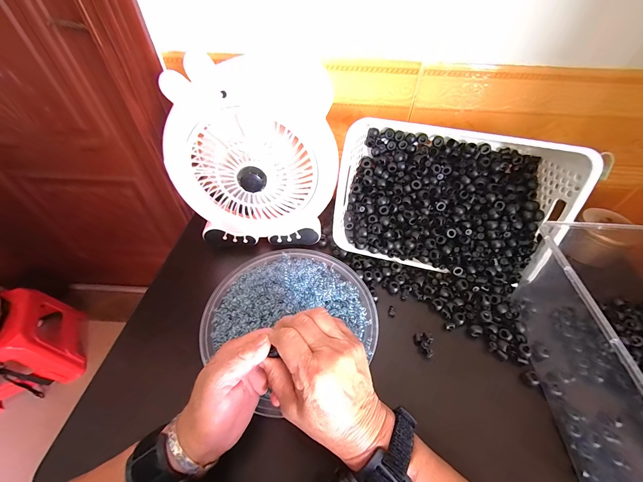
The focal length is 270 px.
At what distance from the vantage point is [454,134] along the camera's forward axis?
440mm

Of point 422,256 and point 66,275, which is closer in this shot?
point 422,256

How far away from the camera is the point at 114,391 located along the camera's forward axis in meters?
0.370

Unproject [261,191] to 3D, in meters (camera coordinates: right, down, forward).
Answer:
(-0.091, -0.075, 0.417)

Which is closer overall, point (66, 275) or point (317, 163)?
point (317, 163)

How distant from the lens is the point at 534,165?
0.426 metres

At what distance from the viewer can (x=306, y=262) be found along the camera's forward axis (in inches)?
17.42

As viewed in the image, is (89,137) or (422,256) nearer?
(422,256)

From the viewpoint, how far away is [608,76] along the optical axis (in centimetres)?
38.6

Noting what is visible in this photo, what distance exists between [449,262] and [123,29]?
0.579 meters

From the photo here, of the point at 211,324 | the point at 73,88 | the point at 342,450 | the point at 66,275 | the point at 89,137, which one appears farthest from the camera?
the point at 66,275

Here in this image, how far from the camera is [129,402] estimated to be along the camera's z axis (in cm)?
39.1

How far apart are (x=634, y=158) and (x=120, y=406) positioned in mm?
908

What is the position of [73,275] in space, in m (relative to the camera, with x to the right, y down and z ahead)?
(-1.241, 0.171, 1.375)

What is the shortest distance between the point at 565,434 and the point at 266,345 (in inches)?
13.70

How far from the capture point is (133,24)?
1.214 ft

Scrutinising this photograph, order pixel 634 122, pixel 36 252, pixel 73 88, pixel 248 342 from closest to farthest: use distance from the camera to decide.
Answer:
pixel 248 342 → pixel 634 122 → pixel 73 88 → pixel 36 252

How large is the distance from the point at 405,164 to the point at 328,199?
142 mm

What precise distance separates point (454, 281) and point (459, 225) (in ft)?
0.293

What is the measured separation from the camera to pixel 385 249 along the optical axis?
1.471 ft

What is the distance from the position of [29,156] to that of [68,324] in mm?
703

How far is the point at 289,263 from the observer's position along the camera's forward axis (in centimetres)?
43.4

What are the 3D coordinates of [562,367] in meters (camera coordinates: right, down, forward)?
(0.329, 0.173, 0.375)
